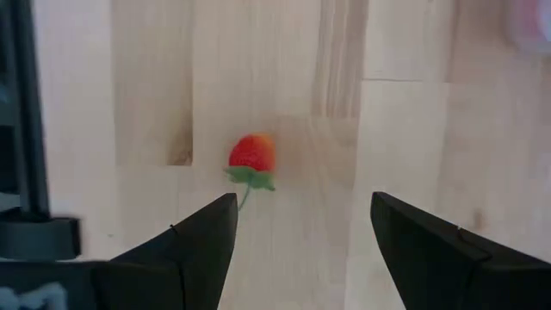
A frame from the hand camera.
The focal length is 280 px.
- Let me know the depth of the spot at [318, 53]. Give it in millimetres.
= 148
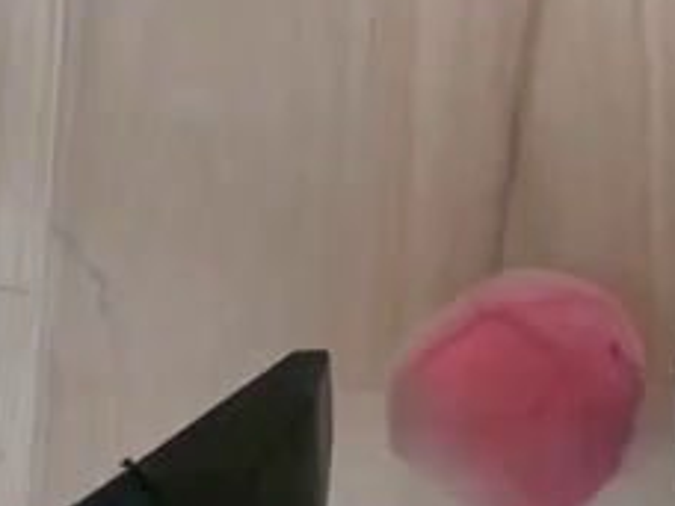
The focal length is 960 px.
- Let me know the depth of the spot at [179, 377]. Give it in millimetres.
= 141
